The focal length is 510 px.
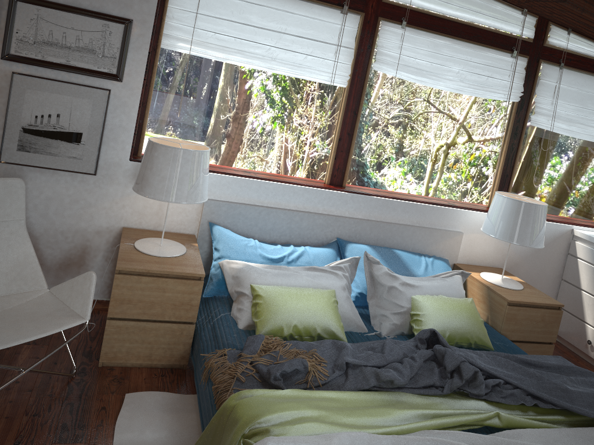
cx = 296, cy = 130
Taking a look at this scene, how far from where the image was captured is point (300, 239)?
329 cm

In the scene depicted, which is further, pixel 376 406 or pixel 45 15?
pixel 45 15

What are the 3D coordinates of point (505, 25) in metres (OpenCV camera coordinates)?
(1.52, -0.77, 3.69)

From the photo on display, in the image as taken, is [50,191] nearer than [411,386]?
No

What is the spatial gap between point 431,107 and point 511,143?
75 centimetres

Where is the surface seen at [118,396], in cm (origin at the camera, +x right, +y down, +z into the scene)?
(-81, 119, 228)

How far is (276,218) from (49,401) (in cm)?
153

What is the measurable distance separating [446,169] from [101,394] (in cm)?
263

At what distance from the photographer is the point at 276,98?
130 inches

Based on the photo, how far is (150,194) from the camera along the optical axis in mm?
2561

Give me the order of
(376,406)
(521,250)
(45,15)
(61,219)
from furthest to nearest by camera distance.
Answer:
(521,250) → (61,219) → (45,15) → (376,406)

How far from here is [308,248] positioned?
124 inches

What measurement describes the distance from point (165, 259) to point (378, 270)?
1221mm

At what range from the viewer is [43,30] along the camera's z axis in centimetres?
273

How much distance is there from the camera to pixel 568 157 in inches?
159

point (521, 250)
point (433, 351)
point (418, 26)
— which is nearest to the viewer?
point (433, 351)

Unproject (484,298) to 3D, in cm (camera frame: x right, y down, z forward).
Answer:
(122, 109, 329)

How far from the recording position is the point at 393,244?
3490 mm

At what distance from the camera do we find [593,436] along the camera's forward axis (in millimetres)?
2069

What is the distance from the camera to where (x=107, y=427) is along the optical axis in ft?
6.81

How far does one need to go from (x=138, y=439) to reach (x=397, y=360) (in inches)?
44.0

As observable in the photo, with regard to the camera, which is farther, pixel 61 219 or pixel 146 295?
pixel 61 219

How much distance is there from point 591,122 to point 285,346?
309 cm
